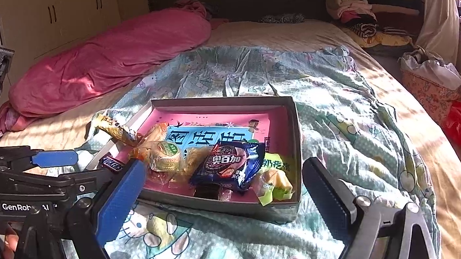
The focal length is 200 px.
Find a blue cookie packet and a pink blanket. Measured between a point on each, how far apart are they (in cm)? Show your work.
Blue cookie packet: at (227, 163), depth ≈ 21.2 cm
Pink blanket: at (106, 60), depth ≈ 66.8 cm
Gap in the image plane ≈ 51.3 cm
Depth gap = 66.8 − 21.2 = 45.6 cm
Distance = √(gap in the image plane² + depth gap²) = √(51.3² + 45.6²) = 68.6 cm
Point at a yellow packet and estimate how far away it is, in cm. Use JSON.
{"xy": [117, 130], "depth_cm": 30.7}
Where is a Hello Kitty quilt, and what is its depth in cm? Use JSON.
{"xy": [341, 102], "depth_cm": 38.2}
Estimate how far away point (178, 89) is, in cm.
53.1
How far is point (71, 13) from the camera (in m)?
1.796
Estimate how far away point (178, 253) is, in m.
0.168
